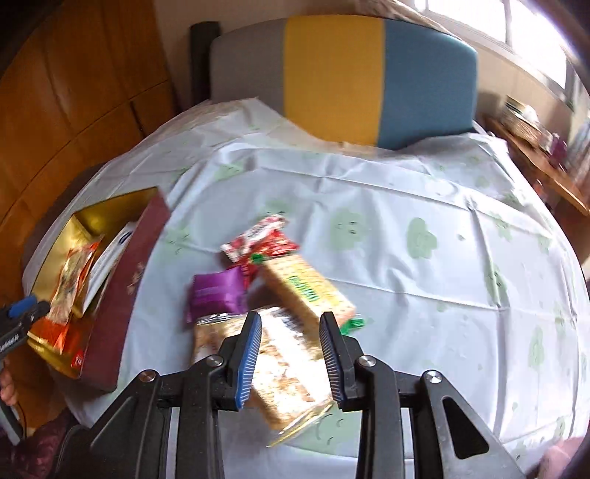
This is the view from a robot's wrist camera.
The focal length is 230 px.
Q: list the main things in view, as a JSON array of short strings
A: ["black gripper with blue-lined fingers", "open box with gold interior", "purple packet", "red wrapped snacks", "yellowish pack with green markings", "clear-wrapped snack pack", "patterned tablecloth", "grey, yellow and blue backrest", "wood paneling", "window"]
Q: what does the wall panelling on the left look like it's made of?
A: brown wood
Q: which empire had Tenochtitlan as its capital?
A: the Aztec Empire
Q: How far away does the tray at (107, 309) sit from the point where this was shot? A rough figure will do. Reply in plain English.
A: Depth: 171 mm.
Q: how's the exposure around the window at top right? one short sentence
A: The window is overexposed and looks almost pure white.
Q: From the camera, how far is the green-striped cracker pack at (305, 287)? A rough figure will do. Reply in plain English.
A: Roughly 192 mm from the viewpoint.
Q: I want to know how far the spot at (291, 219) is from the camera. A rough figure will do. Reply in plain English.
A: Approximately 282 mm.
